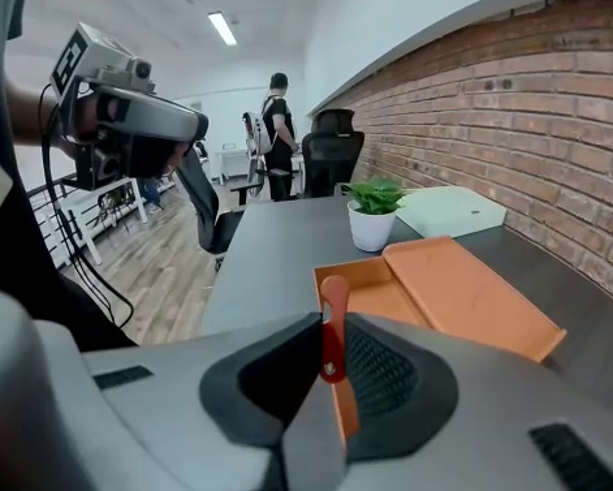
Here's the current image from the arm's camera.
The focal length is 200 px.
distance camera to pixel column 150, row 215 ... 304 centimetres.
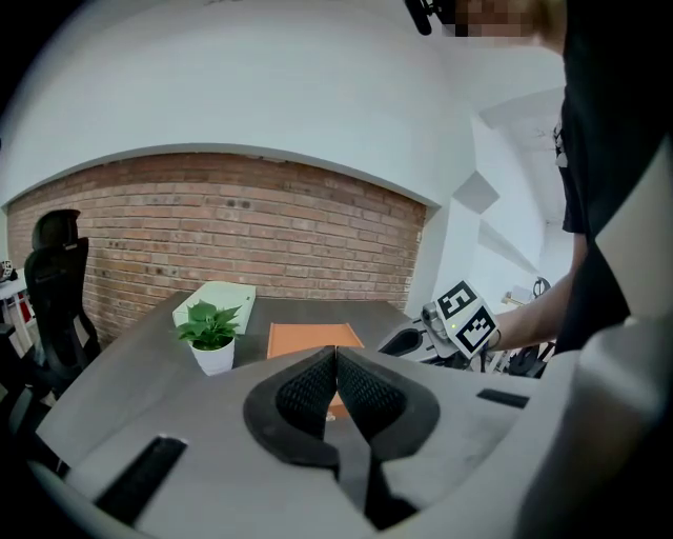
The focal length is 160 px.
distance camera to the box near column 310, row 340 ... 41 centimetres.
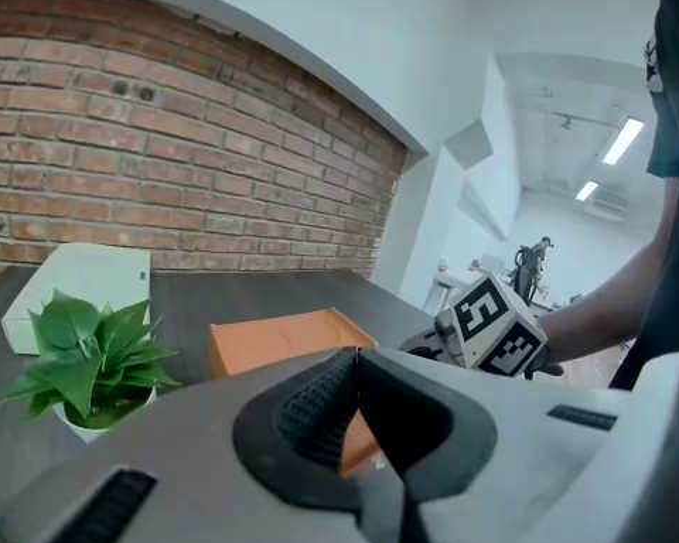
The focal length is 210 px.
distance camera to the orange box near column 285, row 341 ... 33 centimetres.
